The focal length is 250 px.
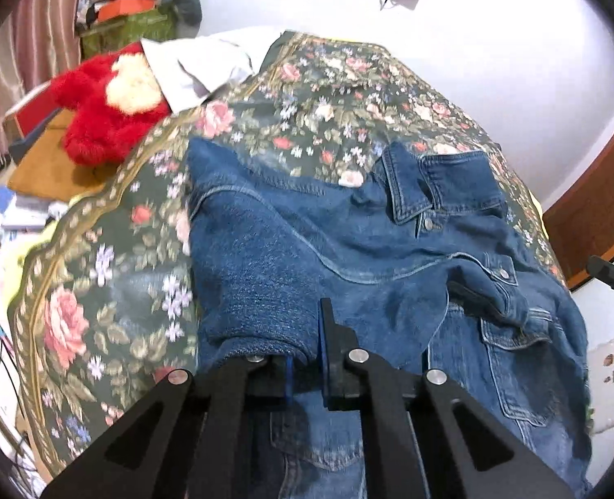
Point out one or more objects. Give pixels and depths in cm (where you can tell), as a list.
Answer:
- red plush toy (101,111)
- floral bedspread (101,298): 12.6 cm

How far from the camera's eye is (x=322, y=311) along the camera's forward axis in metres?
0.106

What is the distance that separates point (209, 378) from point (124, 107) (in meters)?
0.371

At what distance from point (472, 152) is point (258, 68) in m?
0.438

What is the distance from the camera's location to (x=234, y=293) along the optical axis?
0.103m

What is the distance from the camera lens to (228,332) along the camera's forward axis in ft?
0.297

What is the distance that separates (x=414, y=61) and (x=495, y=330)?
4.701ft

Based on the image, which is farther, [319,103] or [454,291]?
[319,103]

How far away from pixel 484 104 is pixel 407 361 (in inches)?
66.05

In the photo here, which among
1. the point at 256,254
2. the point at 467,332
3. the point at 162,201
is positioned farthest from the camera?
the point at 467,332

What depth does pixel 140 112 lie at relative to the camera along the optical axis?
26.2cm

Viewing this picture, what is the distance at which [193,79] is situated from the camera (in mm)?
328

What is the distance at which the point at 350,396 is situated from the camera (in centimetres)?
6.5

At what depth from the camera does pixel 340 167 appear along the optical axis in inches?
12.39

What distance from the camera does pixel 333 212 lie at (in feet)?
0.848

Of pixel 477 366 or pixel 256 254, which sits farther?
pixel 477 366

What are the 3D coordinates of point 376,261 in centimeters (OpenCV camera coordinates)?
(6.8, 1.2, 24.1)

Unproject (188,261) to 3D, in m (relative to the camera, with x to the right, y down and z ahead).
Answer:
(-0.086, 0.009, 0.168)
